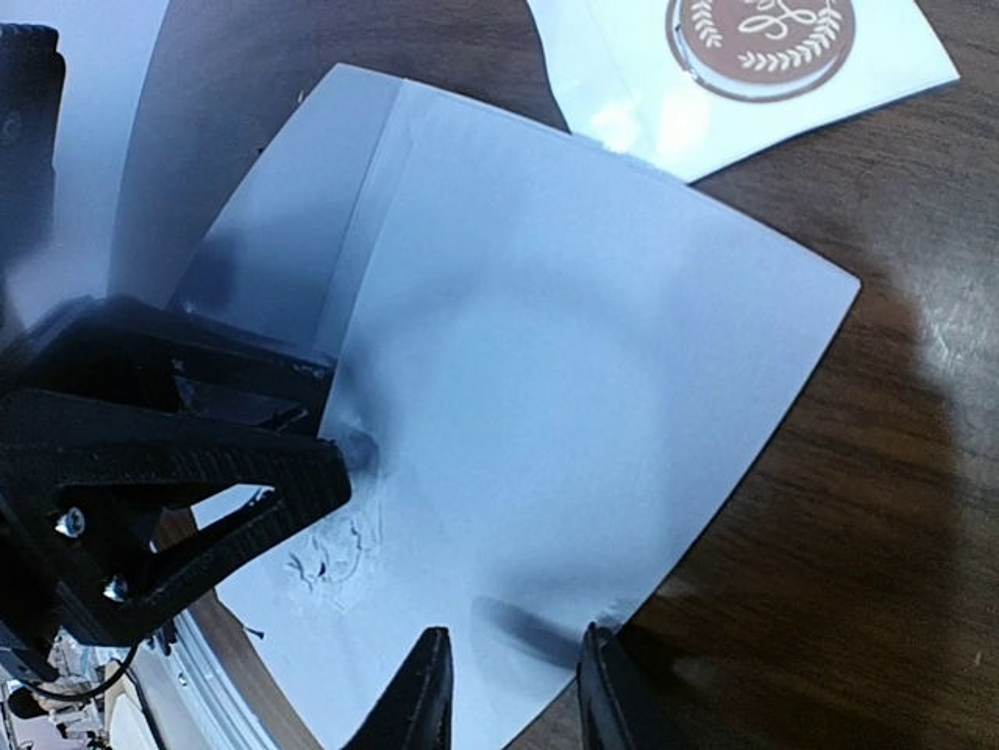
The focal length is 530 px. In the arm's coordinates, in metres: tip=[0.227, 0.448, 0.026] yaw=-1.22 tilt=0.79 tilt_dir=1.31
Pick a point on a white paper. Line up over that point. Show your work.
White paper: at (581, 342)
Where the gripper would land: (543, 638)
Error right in the picture ≈ 0.010 m
Error up in the picture ≈ 0.059 m
Picture right, in the arm's axes = (cos(yaw), sin(yaw)) = (cos(-1.22), sin(-1.22)) = (0.344, -0.939)
Picture up, in the arm's axes = (-sin(yaw), cos(yaw)) = (0.939, 0.344)
Move = error right · picture right + error up · picture up = 0.010 · (0.344, -0.939) + 0.059 · (0.939, 0.344) = (0.059, 0.011) m
Goal = tip + move = (0.227, 0.448) + (0.059, 0.011) = (0.286, 0.459) m
Length of the move = √(0.059² + 0.011²) = 0.060 m
Lined up before moving (within 0.02 m)? 0.060 ≥ 0.02, so no
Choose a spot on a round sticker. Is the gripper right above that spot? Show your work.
Round sticker: at (751, 50)
Where the gripper would land: (543, 638)
Error right in the picture ≈ 0.046 m
Error up in the picture ≈ 0.106 m
Picture right, in the arm's axes = (cos(yaw), sin(yaw)) = (cos(-1.22), sin(-1.22)) = (0.344, -0.939)
Picture up, in the arm's axes = (-sin(yaw), cos(yaw)) = (0.939, 0.344)
Move = error right · picture right + error up · picture up = 0.046 · (0.344, -0.939) + 0.106 · (0.939, 0.344) = (0.115, -0.007) m
Goal = tip + move = (0.227, 0.448) + (0.115, -0.007) = (0.342, 0.441) m
Length of the move = √(0.115² + (-0.007)²) = 0.115 m
Lined up (within 0.02 m)? 0.115 ≥ 0.02, so no
